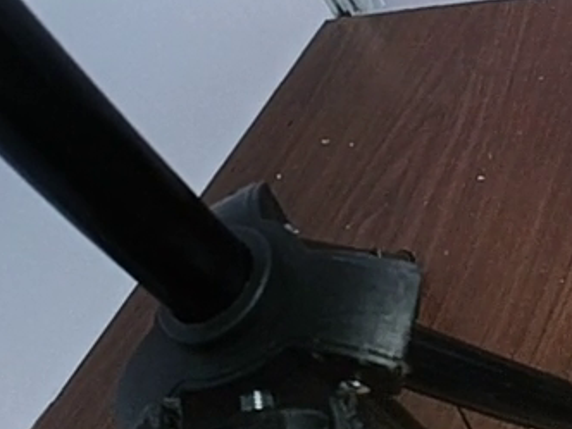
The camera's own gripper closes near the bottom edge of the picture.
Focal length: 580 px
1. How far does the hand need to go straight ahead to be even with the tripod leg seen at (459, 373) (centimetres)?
1.0 centimetres.
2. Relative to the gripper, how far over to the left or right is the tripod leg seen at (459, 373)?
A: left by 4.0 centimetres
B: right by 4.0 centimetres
B
